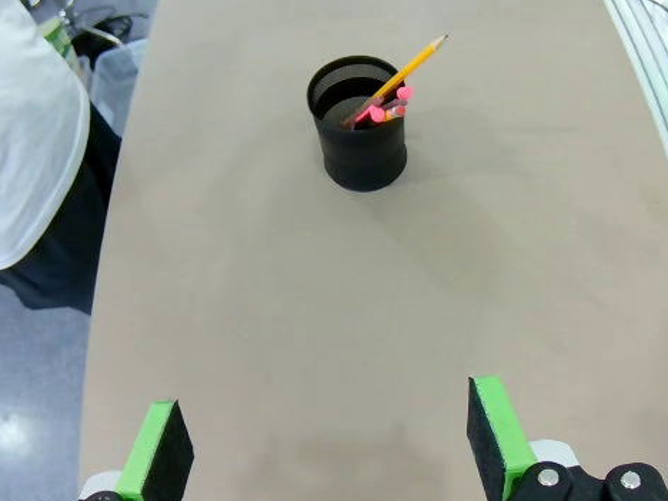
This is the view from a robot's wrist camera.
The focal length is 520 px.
Q: I want to know how far the point at x=76, y=36 is from the pen holder at x=358, y=133.
A) 99.2 cm
B) 201.8 cm
A: B
Q: Give me the range from the camera to the point at x=333, y=321.
A) 75.3 cm
B) 45.2 cm
A: B
Q: Is the camera more than 30 cm away from the point at x=244, y=364?
A) No
B) Yes
A: B
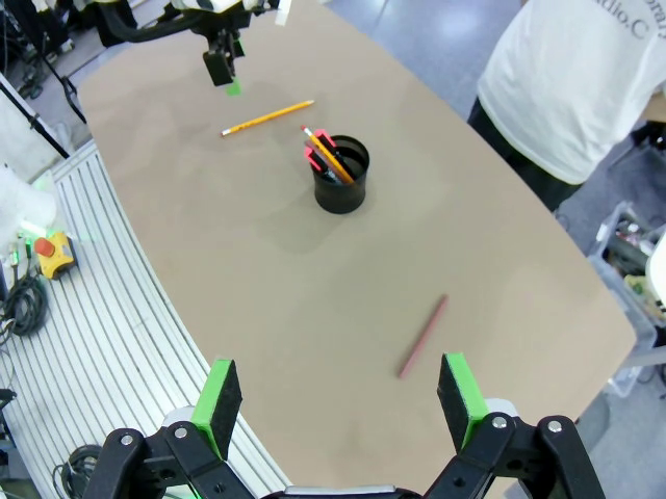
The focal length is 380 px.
Q: I want to know how far the ribbed light floor strip at x=116, y=355 is from the point at x=332, y=162.
A) 134.7 cm
B) 37.2 cm
C) 57.1 cm
D) 87.7 cm
A: C
Q: Give me the range from the camera to the ribbed light floor strip at x=116, y=355.
A) 66.5 cm
B) 30.4 cm
C) 13.9 cm
D) 145.3 cm
A: A
Q: Is the camera more than 100 cm away from the point at x=332, y=162?
A) Yes
B) No
A: B
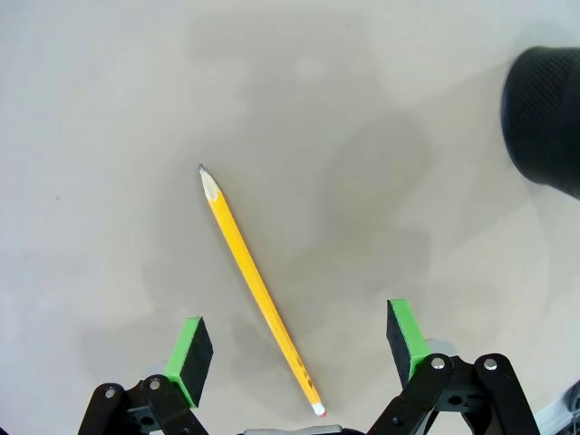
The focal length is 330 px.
Q: I want to know how far the holder at x=549, y=118 is from the point at x=246, y=306.
A) 18.0 cm
B) 12.7 cm
A: A
Q: Give me the range from the camera to the yellow pen at x=257, y=285.
A) 52.7 cm
B) 24.3 cm
C) 35.8 cm
D) 16.5 cm
A: D
Q: Is the camera more than 7 cm away from the holder at x=549, y=118?
A) Yes
B) No
A: A
